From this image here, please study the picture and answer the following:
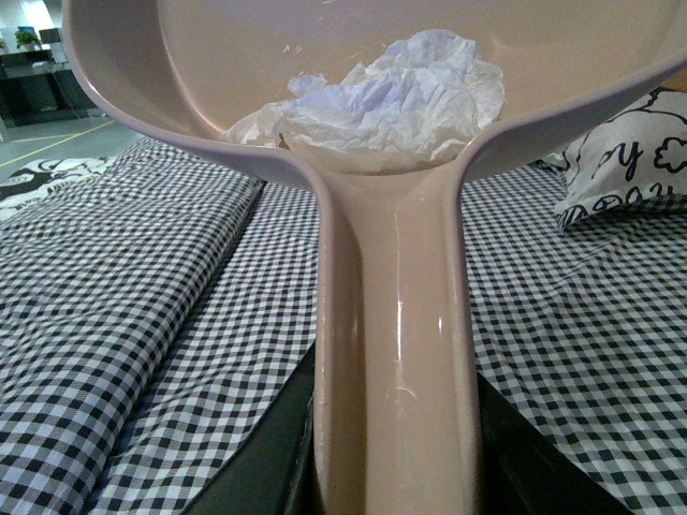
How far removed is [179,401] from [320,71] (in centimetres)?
44.0

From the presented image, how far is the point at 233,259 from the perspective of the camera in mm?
831

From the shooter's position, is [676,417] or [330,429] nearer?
[330,429]

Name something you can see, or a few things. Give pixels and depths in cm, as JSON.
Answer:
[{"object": "trash", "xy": [392, 97], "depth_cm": 13.4}, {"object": "dustpan handle", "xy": [396, 323], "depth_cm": 8.7}, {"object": "beige dustpan", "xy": [216, 64], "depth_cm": 18.8}]

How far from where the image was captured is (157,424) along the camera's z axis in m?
0.472

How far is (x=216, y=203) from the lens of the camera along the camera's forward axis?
2.897ft

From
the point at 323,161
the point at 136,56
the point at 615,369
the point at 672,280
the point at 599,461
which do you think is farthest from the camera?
the point at 672,280

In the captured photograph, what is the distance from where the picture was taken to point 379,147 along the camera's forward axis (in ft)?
0.396

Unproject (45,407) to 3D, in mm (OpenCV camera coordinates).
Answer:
(-290, 141, 415)

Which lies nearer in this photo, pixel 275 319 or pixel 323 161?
pixel 323 161

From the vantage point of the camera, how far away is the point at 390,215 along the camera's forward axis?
0.323ft

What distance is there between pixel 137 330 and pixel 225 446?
0.631 ft

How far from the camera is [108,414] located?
44.3 cm

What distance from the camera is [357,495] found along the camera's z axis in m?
0.074

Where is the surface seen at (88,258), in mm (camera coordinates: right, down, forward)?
(-420, -8, 702)

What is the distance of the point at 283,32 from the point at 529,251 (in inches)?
25.77

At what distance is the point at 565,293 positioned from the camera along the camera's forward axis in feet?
2.023

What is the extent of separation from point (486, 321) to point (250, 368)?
12.59 inches
